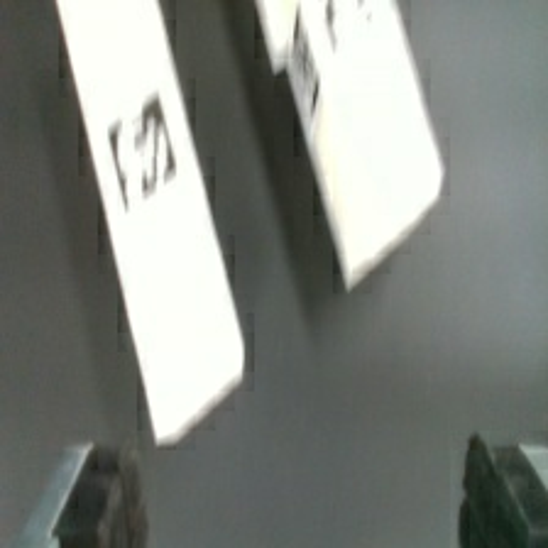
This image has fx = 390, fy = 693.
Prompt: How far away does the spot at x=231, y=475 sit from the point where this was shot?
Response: I'd estimate 6.2 in.

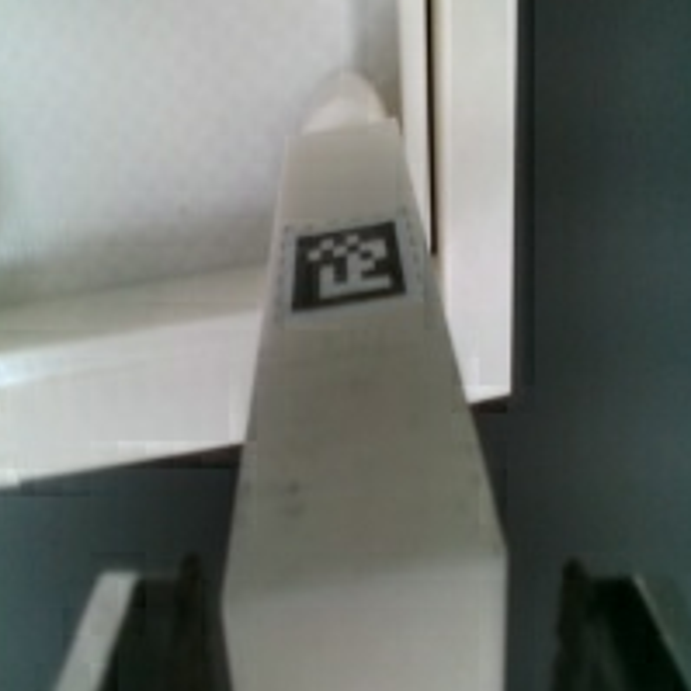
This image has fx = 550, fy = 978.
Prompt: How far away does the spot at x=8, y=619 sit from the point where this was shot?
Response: I'd estimate 9.9 in.

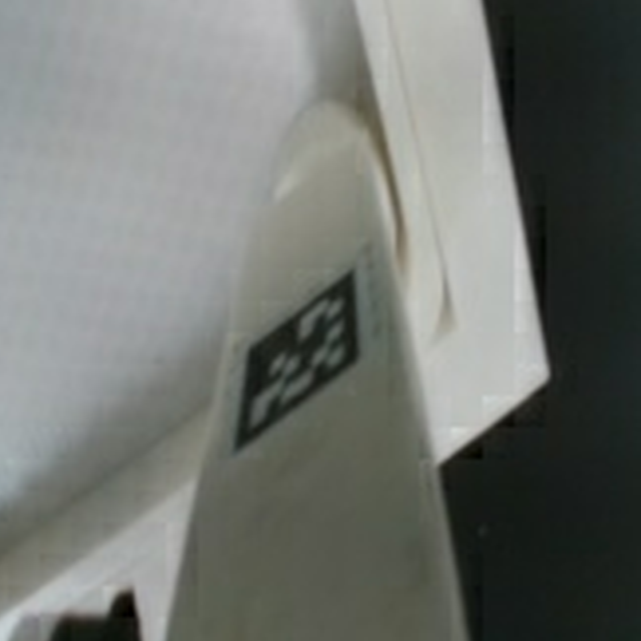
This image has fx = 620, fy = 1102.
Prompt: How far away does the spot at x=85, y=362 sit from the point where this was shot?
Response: I'd estimate 7.9 in.

